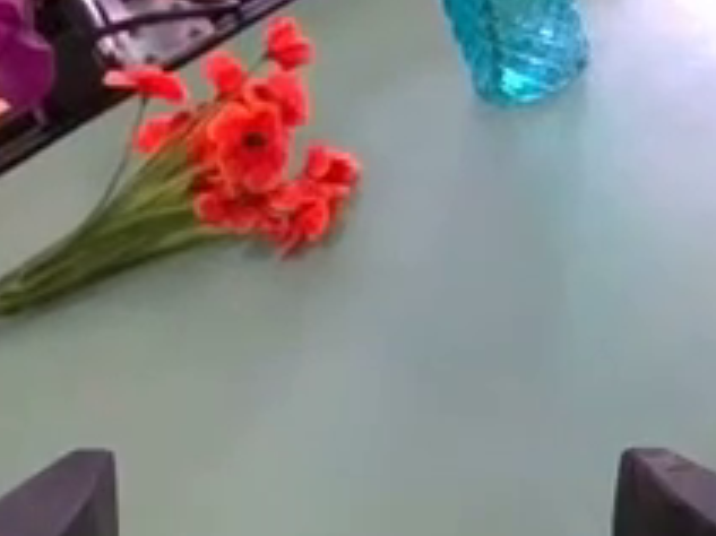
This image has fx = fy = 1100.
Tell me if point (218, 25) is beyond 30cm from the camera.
Yes
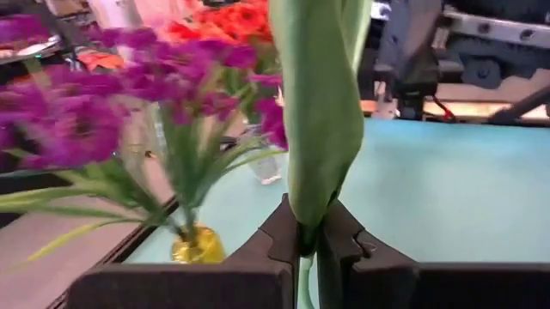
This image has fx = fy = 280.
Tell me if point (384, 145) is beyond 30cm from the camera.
Yes
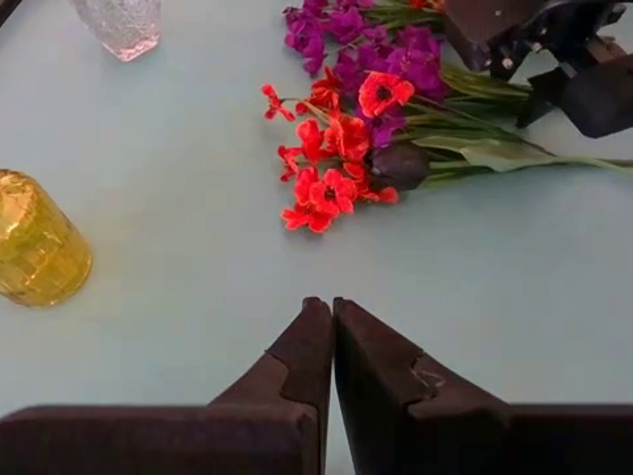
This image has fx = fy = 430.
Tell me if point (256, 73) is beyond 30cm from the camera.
Yes
